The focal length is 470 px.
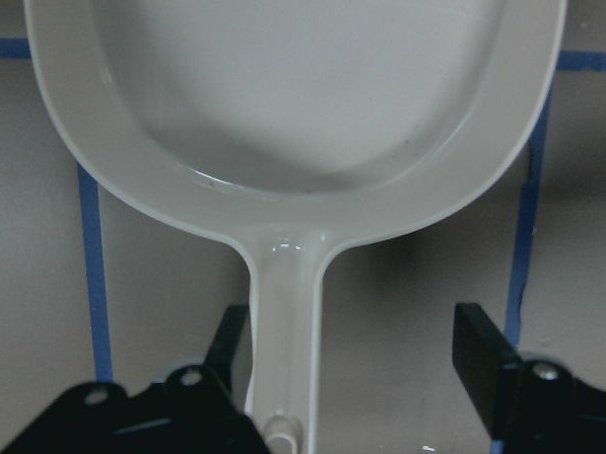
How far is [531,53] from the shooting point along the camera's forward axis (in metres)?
0.197

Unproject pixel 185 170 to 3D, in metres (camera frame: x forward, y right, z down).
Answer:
(0.241, -0.060, -0.029)

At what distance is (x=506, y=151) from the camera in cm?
18.8

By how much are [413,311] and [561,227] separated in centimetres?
9.8

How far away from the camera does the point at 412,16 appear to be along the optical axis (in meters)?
0.226

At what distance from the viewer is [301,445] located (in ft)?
0.635

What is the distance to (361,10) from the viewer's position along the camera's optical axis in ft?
0.740

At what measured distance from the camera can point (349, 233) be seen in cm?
20.5

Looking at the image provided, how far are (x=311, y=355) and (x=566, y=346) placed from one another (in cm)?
16.8

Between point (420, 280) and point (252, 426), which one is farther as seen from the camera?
point (420, 280)

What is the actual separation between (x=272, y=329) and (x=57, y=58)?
0.153 metres

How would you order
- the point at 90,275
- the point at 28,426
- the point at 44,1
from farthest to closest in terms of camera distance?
the point at 90,275
the point at 44,1
the point at 28,426

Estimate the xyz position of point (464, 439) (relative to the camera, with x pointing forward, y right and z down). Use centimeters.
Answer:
(27.8, 9.6, 12.7)

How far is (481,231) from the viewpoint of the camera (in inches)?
10.40

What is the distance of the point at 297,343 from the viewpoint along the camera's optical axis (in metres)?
0.204

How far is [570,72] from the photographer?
0.839ft

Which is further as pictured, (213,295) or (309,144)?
(213,295)

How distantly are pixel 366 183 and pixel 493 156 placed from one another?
2.62 inches

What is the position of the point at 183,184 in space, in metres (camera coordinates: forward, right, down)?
(0.235, -0.059, -0.021)

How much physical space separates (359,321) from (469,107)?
0.424 ft

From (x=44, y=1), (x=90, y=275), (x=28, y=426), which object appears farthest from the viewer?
(x=90, y=275)

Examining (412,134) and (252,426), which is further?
(412,134)
